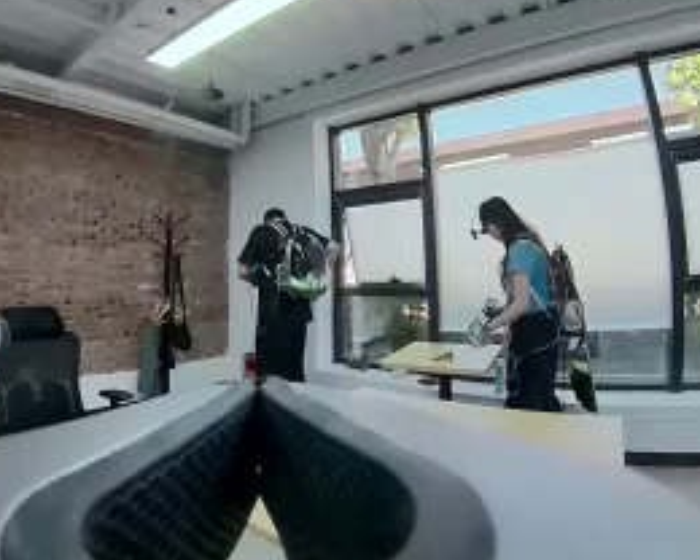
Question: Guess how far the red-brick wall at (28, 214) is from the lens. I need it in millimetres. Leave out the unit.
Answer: 2345

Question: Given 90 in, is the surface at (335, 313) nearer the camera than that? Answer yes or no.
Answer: No.

